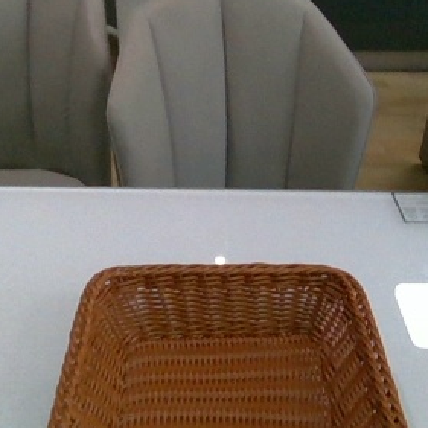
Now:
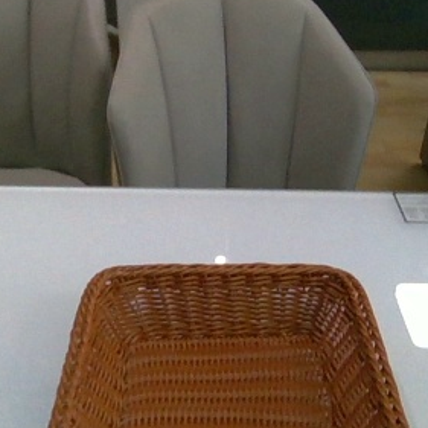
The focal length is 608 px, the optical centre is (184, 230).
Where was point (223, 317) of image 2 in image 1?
[222, 317]
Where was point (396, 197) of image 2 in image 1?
[395, 197]
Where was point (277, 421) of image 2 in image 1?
[277, 420]
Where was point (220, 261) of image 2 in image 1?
[219, 261]
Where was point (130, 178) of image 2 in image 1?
[129, 179]
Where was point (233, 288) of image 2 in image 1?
[232, 288]
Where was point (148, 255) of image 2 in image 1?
[147, 255]
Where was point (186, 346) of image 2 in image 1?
[185, 346]
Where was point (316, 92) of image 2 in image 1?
[315, 92]
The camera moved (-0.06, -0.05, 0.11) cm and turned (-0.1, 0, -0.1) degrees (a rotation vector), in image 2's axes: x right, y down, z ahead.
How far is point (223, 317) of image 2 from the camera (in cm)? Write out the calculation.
Same point in image 1: (222, 317)
Lens distortion: small
Without the rotation = (222, 317) rotated by (0.1, 0, 0.1) degrees = (222, 316)
Disparity in x = 222 - 223 = -1 px, too small to triangulate
Estimated depth ~ 55.4 cm
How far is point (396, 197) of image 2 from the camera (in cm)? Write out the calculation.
Same point in image 1: (395, 197)
Lens distortion: small
Without the rotation = (395, 197) rotated by (0.1, 0, 0.1) degrees = (395, 196)
Disparity in x = 395 - 396 = -1 px, too small to triangulate
Estimated depth ~ 80.4 cm
